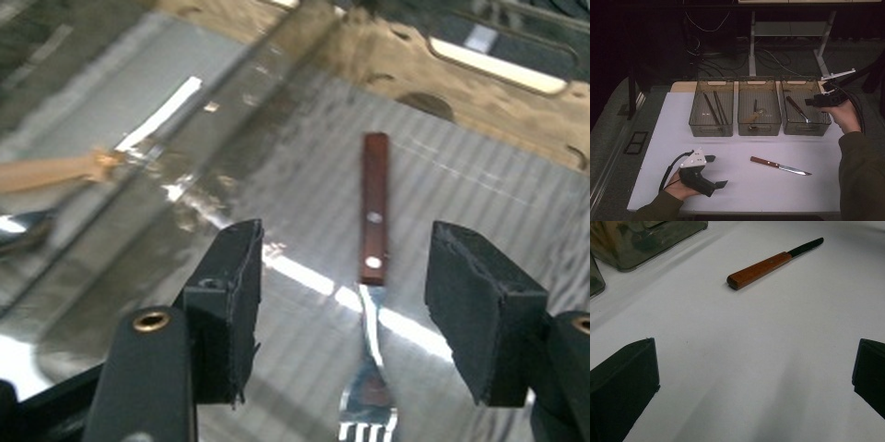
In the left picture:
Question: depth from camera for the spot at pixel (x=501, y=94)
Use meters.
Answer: Its depth is about 0.25 meters.

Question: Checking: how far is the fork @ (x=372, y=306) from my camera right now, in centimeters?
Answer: 21 centimeters from the camera.

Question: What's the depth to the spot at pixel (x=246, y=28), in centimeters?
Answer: 32 centimeters, roughly.

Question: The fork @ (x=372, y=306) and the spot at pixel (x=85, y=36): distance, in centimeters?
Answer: Just about 28 centimeters.

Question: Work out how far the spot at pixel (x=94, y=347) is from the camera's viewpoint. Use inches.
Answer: That's 6 inches.

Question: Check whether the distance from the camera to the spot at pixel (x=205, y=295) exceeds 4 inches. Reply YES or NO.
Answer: NO

